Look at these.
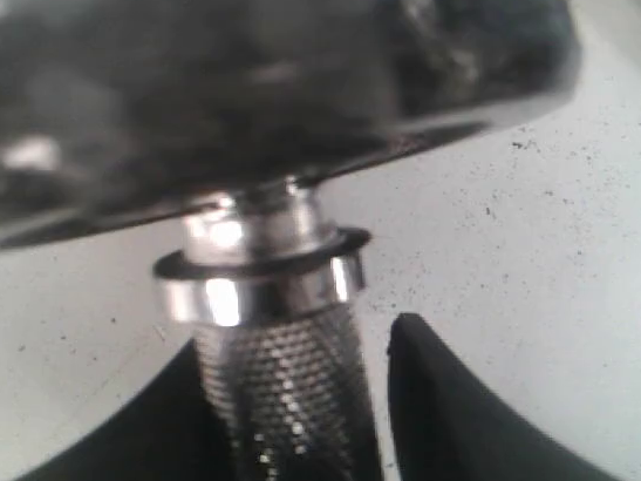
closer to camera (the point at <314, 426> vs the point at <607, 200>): The point at <314, 426>
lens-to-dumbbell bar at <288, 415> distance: 81mm
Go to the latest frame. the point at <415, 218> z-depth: 152mm
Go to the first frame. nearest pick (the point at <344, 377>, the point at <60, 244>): The point at <344, 377>
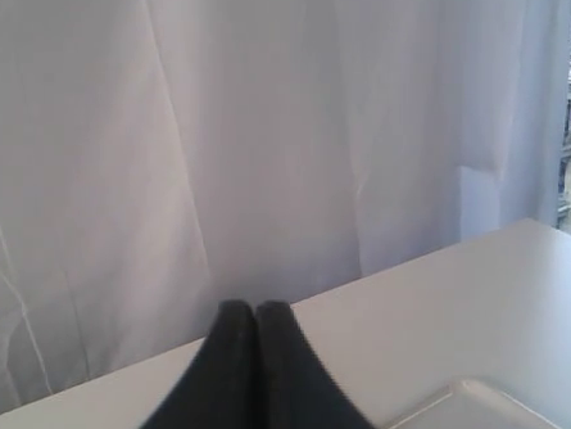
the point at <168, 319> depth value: 713mm
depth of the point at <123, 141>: 604mm
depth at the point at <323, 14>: 667mm
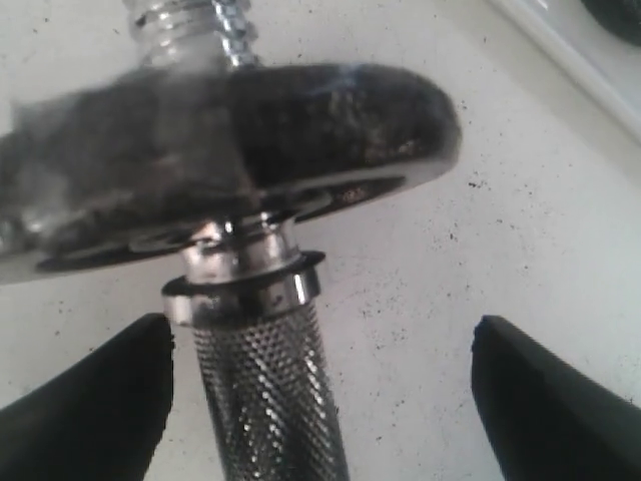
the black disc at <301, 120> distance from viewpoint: 55mm
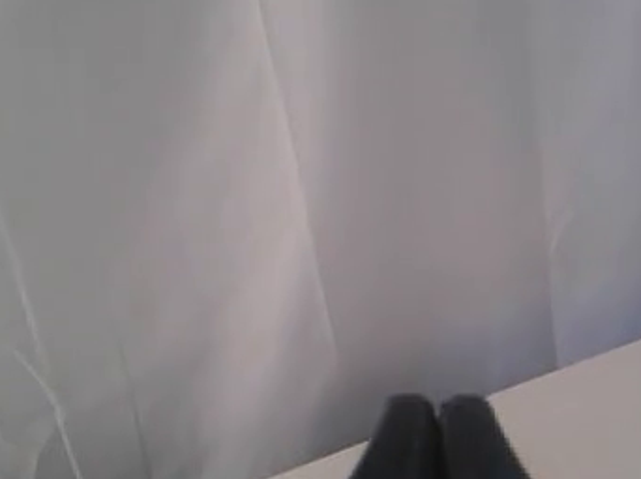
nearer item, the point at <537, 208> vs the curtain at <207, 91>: The curtain at <207, 91>
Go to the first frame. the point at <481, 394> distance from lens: 87mm
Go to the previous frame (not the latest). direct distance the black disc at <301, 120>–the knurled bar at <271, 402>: 53mm
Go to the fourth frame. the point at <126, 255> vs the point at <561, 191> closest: The point at <126, 255>
